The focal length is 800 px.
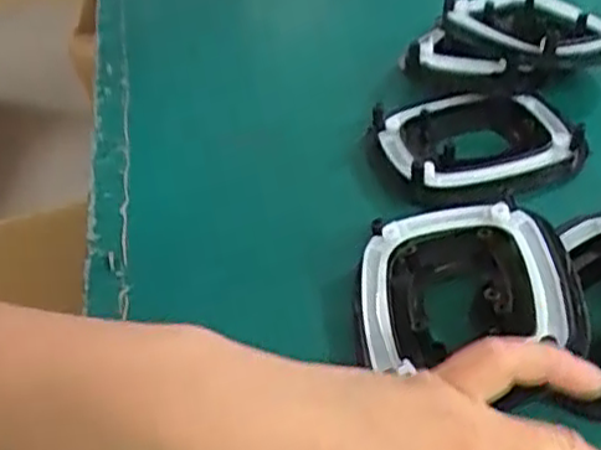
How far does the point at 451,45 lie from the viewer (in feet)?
1.624

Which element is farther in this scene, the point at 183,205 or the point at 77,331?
the point at 183,205

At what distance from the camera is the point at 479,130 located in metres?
0.454

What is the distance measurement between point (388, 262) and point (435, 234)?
2.7 cm

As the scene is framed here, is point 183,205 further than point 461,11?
Yes

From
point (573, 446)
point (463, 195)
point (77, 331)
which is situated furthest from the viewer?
point (463, 195)

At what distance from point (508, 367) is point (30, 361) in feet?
0.540

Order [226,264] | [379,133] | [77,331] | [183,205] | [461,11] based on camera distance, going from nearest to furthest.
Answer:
[77,331] < [379,133] < [461,11] < [183,205] < [226,264]

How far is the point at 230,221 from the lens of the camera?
688 mm

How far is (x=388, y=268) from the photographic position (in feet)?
1.184

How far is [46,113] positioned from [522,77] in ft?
7.110

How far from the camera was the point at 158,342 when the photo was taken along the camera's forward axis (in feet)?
0.881

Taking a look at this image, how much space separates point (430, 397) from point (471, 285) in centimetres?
11.7

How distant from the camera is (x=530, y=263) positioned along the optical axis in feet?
1.105

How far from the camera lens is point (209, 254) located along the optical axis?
0.711 meters

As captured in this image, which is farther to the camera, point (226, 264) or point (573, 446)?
point (226, 264)

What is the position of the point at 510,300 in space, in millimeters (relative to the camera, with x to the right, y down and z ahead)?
(86, 31, 324)

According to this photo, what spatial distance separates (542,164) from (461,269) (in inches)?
3.63

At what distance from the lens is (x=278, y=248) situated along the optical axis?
0.737 metres

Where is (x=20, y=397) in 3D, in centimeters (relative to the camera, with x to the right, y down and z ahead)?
(-10.0, 6.2, 28.9)

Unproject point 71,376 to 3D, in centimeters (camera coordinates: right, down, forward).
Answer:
(-8.0, 5.3, 28.2)

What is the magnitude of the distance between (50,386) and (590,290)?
0.230m

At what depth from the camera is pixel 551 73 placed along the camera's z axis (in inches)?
17.75
